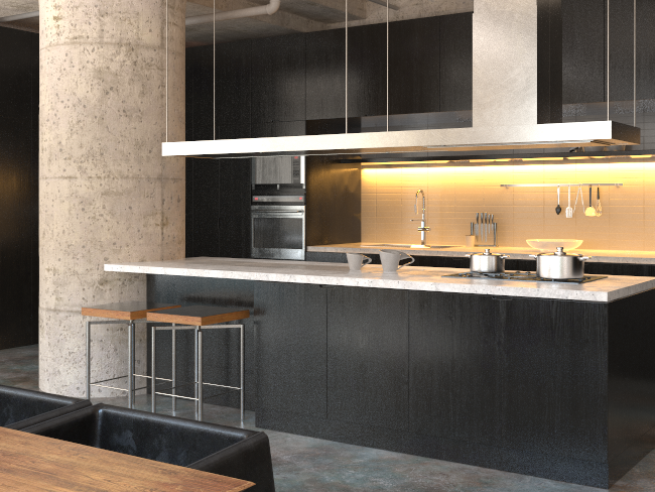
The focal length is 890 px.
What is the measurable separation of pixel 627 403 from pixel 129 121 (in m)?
3.84

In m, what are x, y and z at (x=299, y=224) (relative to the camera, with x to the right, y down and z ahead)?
(-0.27, -0.21, 8.70)

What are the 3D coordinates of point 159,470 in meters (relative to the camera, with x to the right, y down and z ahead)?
(-0.39, 0.52, 2.12)

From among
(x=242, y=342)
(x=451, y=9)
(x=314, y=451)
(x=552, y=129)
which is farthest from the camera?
(x=451, y=9)

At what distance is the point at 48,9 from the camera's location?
6428 millimetres

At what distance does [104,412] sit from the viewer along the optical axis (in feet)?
9.40

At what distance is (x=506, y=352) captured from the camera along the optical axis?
458 cm

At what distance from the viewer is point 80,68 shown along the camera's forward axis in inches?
249

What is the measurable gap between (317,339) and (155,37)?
2.67 m

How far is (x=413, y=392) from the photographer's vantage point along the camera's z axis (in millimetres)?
4894

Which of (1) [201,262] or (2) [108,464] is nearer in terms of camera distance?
(2) [108,464]

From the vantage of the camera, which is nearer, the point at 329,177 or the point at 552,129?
the point at 552,129

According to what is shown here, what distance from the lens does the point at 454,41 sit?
767cm

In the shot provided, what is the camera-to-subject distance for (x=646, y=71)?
6768mm

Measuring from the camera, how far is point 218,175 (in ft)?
30.4

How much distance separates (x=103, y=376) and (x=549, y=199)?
4340 millimetres

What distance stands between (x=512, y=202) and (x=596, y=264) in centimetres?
160

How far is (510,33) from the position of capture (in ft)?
15.7

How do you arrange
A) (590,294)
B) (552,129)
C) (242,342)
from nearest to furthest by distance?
(590,294)
(552,129)
(242,342)

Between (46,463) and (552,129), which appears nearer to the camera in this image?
(46,463)

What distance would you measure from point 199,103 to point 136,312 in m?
4.19

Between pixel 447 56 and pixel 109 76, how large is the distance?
298 cm

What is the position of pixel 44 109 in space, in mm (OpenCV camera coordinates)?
(-2055, -995, 6509)
